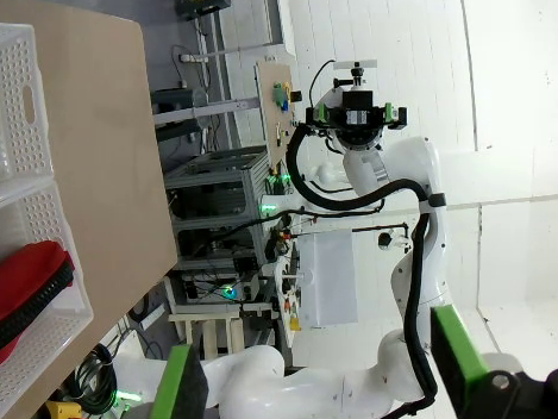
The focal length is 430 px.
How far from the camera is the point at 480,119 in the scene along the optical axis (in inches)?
152.85

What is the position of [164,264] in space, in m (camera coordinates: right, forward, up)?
(-0.274, 1.006, -0.132)

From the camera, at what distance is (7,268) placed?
466 mm

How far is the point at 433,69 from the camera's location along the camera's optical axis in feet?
12.62

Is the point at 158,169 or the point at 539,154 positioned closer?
the point at 158,169

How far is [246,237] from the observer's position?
297.9cm

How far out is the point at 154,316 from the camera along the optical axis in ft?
8.57

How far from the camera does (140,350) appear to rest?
101.7 centimetres

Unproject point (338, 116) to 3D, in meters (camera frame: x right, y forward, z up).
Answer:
(0.091, 0.652, 0.144)

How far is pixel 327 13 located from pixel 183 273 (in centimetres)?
276.1

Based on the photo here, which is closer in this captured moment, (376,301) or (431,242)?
(431,242)

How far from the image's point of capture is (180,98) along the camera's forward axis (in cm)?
259.8

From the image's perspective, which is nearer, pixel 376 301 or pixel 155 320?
pixel 155 320

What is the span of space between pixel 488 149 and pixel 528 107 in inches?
24.07

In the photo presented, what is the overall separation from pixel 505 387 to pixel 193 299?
317.1 cm

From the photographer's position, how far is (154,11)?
2932 mm

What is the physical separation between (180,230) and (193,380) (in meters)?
2.81

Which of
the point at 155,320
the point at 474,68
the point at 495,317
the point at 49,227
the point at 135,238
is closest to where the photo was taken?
the point at 49,227

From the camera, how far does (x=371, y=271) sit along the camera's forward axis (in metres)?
4.02

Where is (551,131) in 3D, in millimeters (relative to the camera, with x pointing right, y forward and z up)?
(2747, 3720, 796)

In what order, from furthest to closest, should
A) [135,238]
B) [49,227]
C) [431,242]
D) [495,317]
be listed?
[495,317]
[135,238]
[431,242]
[49,227]

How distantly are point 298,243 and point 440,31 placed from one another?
8.560 feet

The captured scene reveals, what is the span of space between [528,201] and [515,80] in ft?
4.15
